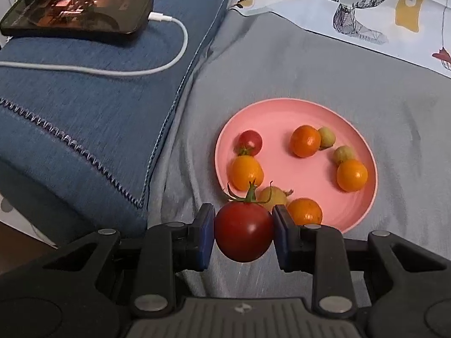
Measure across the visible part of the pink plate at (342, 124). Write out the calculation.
Actual span ≈ 20.3 cm
Edges: (222, 127), (377, 185)
Span in pixels = √((377 − 222)² + (185 − 127)²) = 165 px
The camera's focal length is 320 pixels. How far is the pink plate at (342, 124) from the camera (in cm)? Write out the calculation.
Depth = focal length × actual span / span in pixels = 320 × 20.3 / 165 = 39.4 cm
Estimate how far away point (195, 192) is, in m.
0.321
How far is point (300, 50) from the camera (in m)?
0.537
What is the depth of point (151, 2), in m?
0.292
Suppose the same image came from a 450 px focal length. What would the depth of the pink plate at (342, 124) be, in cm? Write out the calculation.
Depth = focal length × actual span / span in pixels = 450 × 20.3 / 165 = 55.4 cm
